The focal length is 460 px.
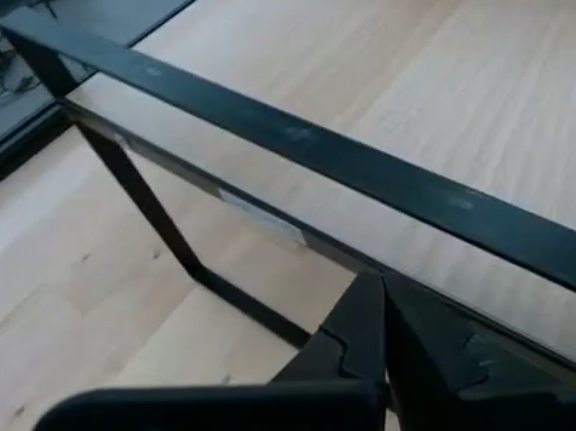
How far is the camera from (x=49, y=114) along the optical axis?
42.8 centimetres

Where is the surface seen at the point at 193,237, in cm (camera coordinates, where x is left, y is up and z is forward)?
(6.3, -1.5, 32.7)

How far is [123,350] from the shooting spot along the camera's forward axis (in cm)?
28.7

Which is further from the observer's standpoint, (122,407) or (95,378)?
(95,378)

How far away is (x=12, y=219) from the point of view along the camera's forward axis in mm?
376

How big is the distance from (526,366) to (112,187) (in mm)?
359

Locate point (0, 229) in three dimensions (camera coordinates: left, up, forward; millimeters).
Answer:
(215, -10, 372)

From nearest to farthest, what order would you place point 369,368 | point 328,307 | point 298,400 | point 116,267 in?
point 298,400 → point 369,368 → point 328,307 → point 116,267

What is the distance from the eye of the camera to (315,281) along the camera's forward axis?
288 mm

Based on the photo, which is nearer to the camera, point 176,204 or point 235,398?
point 235,398

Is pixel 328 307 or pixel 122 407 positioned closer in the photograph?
pixel 122 407

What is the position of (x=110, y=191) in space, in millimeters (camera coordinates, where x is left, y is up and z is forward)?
(135, 18, 371)

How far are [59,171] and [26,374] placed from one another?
6.72 inches

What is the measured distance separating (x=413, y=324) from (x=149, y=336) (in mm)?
243

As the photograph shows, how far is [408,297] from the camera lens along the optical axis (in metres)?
0.09

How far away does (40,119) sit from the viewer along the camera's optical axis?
0.43 metres

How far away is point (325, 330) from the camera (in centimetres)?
7.5

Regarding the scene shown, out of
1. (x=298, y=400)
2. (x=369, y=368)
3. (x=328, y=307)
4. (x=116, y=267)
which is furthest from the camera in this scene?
(x=116, y=267)

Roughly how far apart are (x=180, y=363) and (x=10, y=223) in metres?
0.19

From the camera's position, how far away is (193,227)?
0.33m

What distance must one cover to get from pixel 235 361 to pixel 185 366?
0.096ft

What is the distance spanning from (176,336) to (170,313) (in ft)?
0.05

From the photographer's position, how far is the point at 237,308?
0.29m
